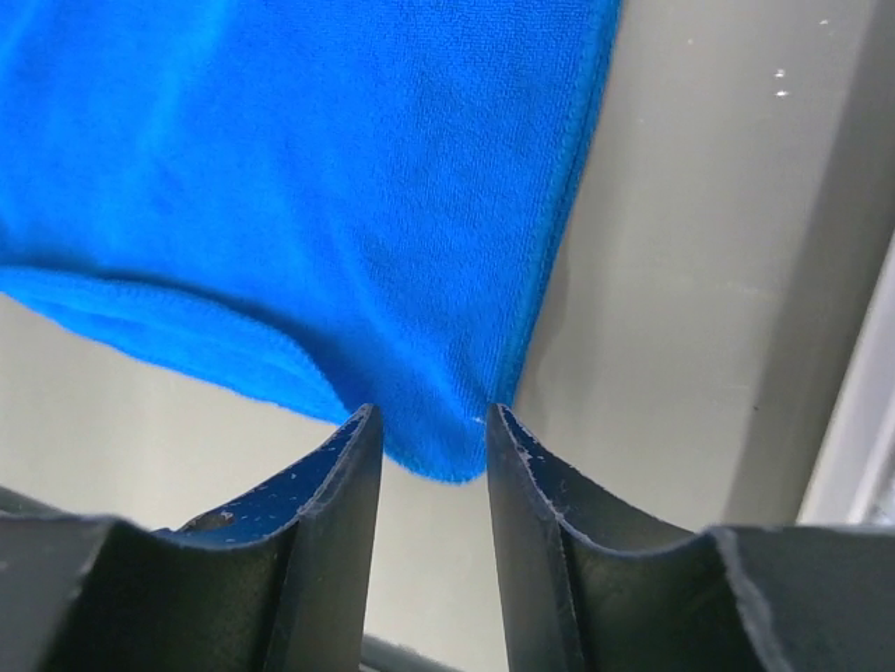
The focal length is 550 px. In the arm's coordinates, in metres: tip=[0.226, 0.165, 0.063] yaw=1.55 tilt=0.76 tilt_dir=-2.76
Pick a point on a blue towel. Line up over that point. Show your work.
Blue towel: at (297, 203)
Spot straight below the gripper: (483, 373)
Gap right in the picture ~ -0.072 m
Gap up in the picture ~ 0.060 m
Picture right, in the arm's axes = (cos(yaw), sin(yaw)) = (cos(1.55), sin(1.55)) = (0.021, 1.000)
Picture up, in the arm's axes = (-sin(yaw), cos(yaw)) = (-1.000, 0.021)
Move = gap right * picture right + gap up * picture up = -0.072 * (0.021, 1.000) + 0.060 * (-1.000, 0.021) = (-0.062, -0.071) m
New position = tip + move = (0.226, 0.165) + (-0.062, -0.071) = (0.164, 0.094) m
Distance to move = sqrt((-0.062)**2 + (-0.071)**2) = 0.094 m
Lined up before the move (within 0.02 m)? 0.094 >= 0.02, so no
